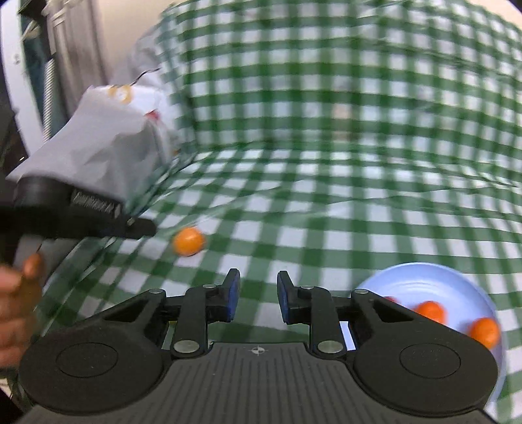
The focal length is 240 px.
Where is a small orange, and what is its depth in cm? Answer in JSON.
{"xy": [189, 242], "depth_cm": 30.2}
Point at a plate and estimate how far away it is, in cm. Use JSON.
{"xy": [416, 283], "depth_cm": 22.6}
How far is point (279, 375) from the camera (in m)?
0.05
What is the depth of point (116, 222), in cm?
16.3
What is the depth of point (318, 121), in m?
0.47
